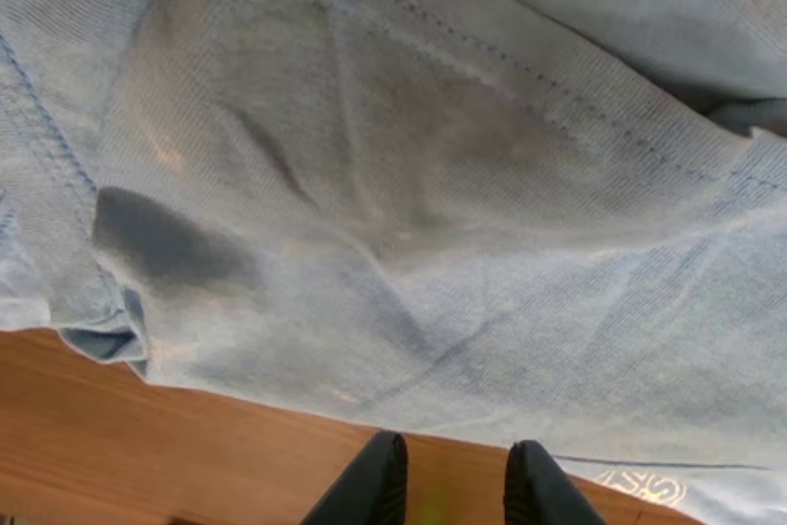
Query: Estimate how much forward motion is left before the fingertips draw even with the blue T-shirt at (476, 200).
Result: roughly 0.047 m
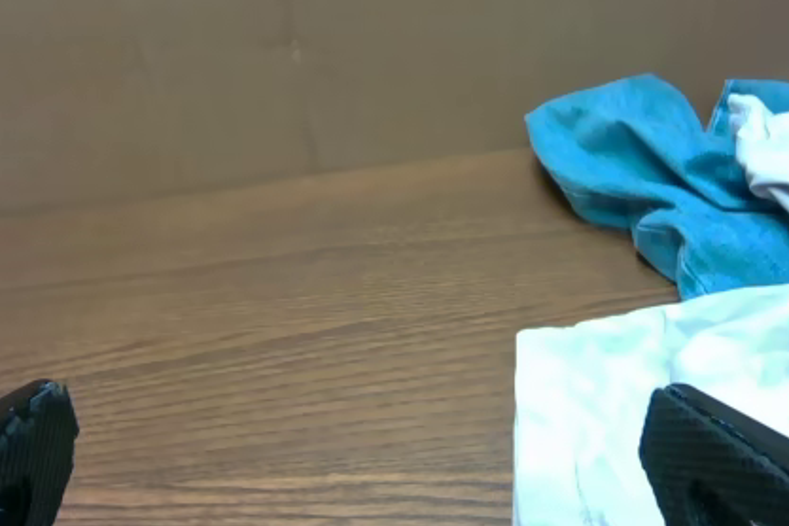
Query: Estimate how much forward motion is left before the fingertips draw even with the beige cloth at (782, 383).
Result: roughly 0.106 m
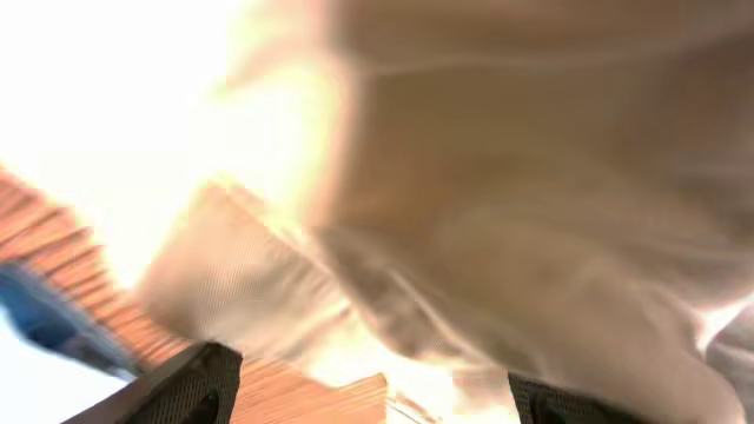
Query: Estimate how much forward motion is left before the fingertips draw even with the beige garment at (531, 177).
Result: roughly 0.034 m
